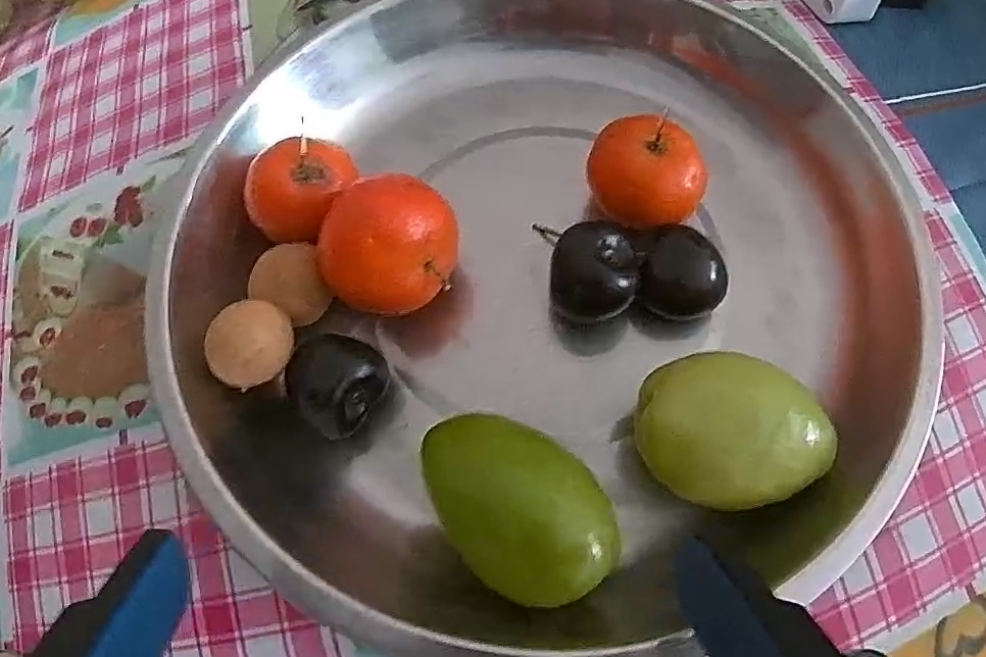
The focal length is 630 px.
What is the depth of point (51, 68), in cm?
27.8
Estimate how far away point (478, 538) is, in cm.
13.7
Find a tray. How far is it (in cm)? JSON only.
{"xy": [822, 91], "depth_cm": 16.3}
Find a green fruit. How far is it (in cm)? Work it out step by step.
Pixel: (521, 509)
Edges: (453, 547), (583, 463)
Size in pixels = √((583 − 453)² + (547 − 463)²) = 155 px
Actual size ≈ 3.5 cm
Distance = focal length × actual size ÷ size in pixels = 630 × 3.5 ÷ 155 = 14.2 cm
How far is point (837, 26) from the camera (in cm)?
21.3
